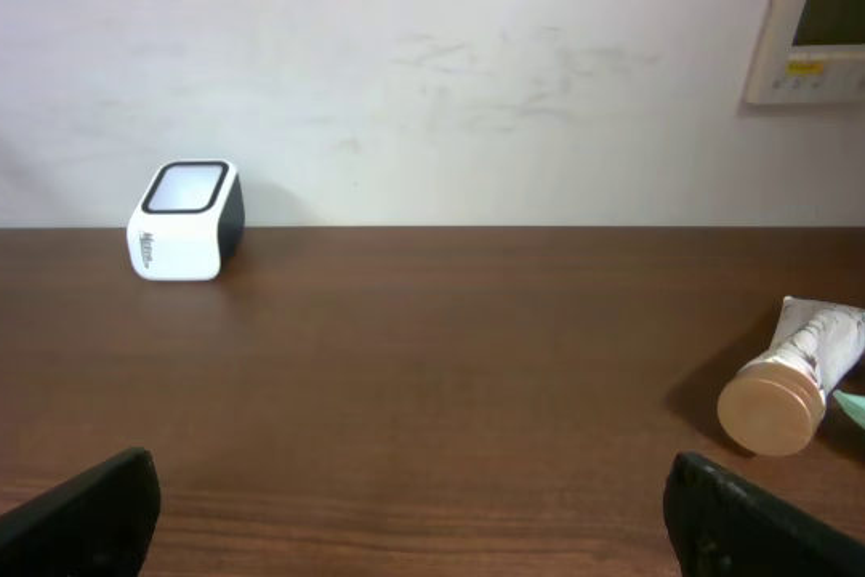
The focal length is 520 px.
The approach-axis offset between the TCP and the Pantene bottle seen at (774, 395) is 16.7 cm.
The lateral offset of the Pantene bottle seen at (774, 395) from the gripper fingertips is 20.4 cm to the right.
